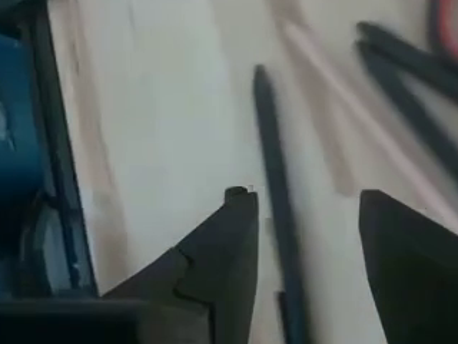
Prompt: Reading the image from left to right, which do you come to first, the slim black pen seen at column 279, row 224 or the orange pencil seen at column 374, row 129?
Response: The slim black pen

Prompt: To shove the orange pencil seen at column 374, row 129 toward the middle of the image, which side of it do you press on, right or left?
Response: Right

